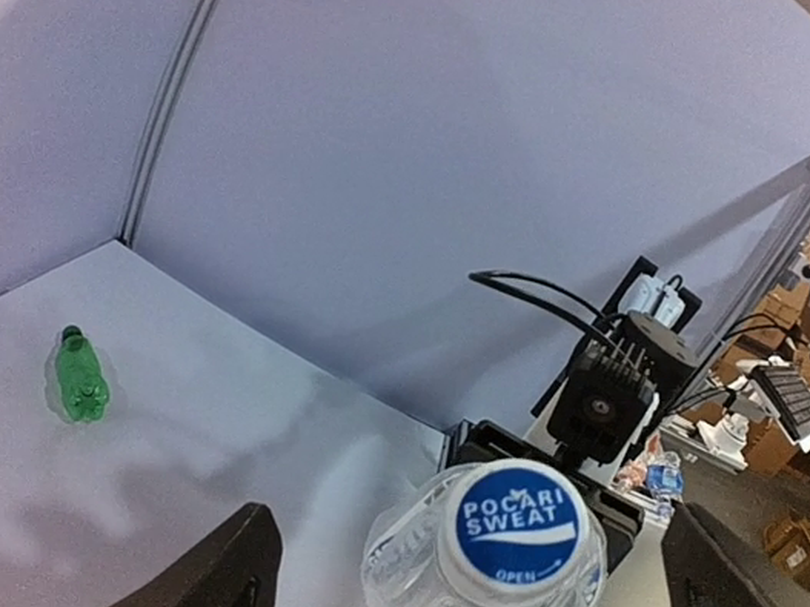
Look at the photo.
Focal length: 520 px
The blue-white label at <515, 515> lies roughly 1 centimetre from the fingertips.
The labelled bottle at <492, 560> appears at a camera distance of 9 centimetres.
